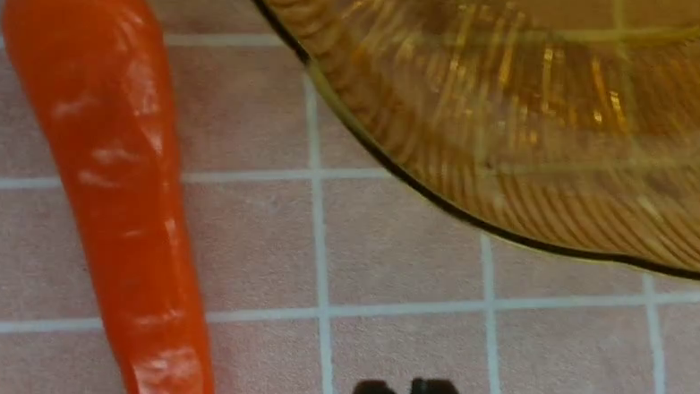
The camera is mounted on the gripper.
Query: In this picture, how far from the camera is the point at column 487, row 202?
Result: 8.3 inches
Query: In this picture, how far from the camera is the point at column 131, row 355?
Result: 8.1 inches
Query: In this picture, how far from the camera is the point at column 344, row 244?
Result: 9.2 inches
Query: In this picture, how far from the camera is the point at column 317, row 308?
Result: 9.1 inches
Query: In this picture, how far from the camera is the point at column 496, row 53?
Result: 9.6 inches
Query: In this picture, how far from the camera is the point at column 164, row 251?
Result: 8.2 inches
